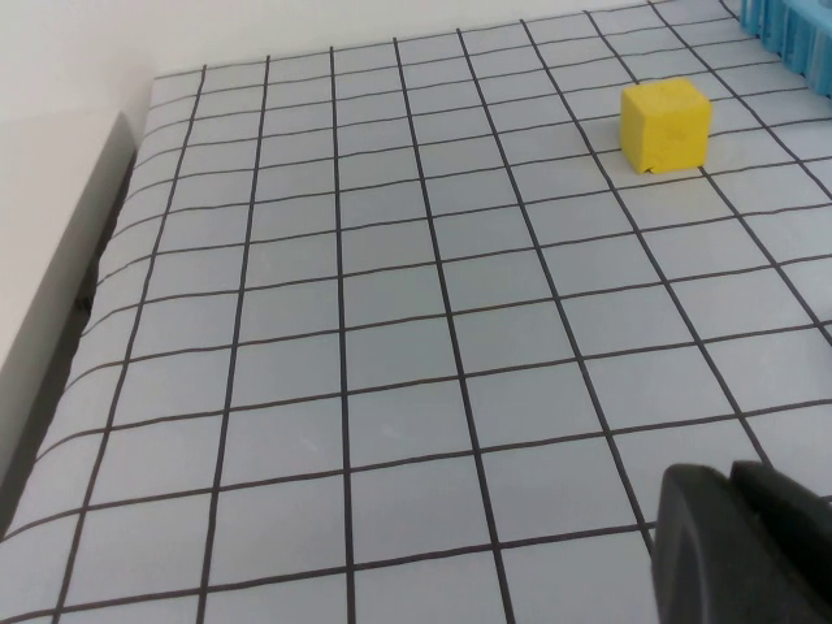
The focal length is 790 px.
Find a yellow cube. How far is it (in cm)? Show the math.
Position in the image: (664, 122)
Opposite edges: (666, 79), (666, 172)
Size in the image = 172 - 79 = 93 px
Real size: about 4.9 cm
Depth = focal length * real size / size in the image = 790 * 4.9 / 93 = 41.6 cm
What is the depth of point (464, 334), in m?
0.341
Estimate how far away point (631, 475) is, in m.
0.276
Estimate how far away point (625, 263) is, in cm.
36.7
